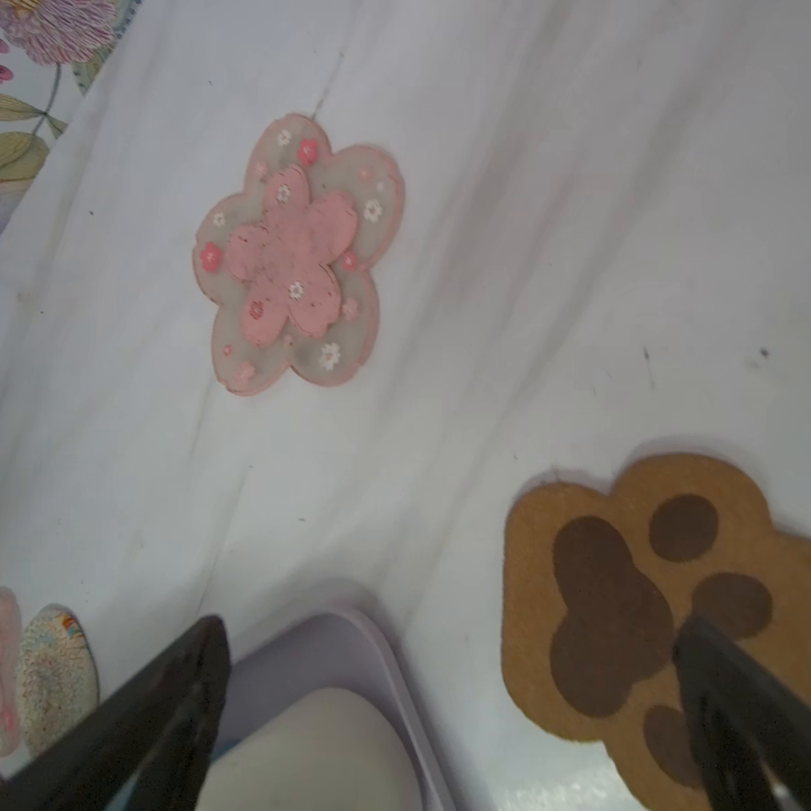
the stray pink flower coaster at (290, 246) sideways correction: 3.4 in to the left
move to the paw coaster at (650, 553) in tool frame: 3.0 in to the right, then 1.5 in down, then 2.3 in forward
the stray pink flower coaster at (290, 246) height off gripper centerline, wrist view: 1.4 in up
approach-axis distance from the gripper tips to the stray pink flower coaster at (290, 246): 8.1 in
